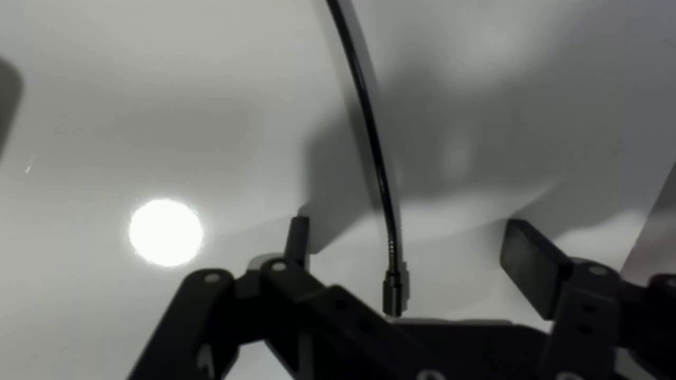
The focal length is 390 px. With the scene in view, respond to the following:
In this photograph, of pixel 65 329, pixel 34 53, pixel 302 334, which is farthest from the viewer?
pixel 65 329

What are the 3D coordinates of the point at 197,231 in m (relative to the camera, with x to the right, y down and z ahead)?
(-0.063, 0.018, 0.171)

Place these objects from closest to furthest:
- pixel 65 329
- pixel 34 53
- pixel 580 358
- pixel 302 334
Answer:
pixel 580 358, pixel 302 334, pixel 34 53, pixel 65 329

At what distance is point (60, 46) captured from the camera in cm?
14.4

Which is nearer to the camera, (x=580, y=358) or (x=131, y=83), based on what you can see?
(x=580, y=358)

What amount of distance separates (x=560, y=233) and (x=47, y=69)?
0.713 feet

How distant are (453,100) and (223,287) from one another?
0.350 feet

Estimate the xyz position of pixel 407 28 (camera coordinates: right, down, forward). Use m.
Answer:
(0.025, -0.059, 0.140)

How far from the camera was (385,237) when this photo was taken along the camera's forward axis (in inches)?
6.70

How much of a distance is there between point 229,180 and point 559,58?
13.6cm

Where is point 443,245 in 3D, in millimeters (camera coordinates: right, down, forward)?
(46, 24, 171)

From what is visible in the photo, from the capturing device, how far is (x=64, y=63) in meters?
0.15

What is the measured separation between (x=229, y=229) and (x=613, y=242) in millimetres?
168

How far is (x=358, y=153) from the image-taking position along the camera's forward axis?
15.7 cm

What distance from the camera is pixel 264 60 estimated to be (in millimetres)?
145

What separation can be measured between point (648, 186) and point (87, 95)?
0.23 meters

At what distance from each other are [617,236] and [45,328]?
27.0 centimetres

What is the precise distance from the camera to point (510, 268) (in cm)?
15.6

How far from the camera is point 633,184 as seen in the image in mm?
160

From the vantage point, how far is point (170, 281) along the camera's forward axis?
180 millimetres

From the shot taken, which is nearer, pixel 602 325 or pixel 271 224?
pixel 602 325

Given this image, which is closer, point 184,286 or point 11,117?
point 184,286

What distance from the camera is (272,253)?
0.17m
